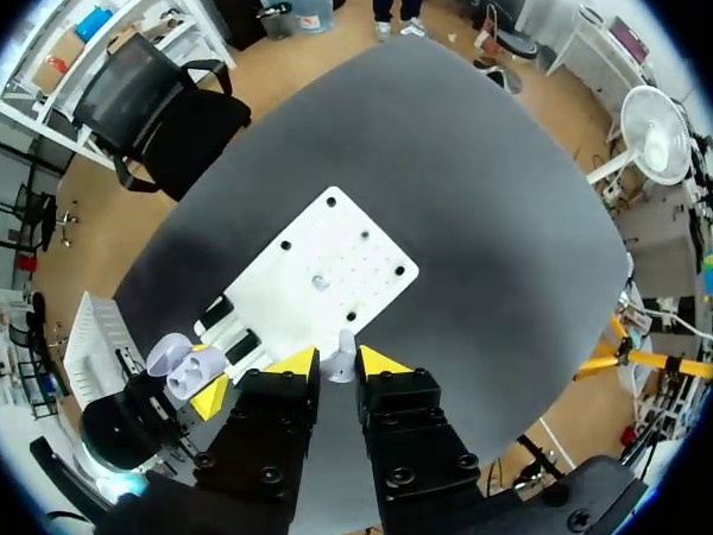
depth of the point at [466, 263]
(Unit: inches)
12.0 in
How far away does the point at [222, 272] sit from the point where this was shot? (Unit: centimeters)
32.6 cm
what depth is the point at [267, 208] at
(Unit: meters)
0.328 m
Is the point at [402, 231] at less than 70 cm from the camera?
Yep
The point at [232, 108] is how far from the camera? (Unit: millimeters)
735 mm
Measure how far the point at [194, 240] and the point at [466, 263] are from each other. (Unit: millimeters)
398 mm
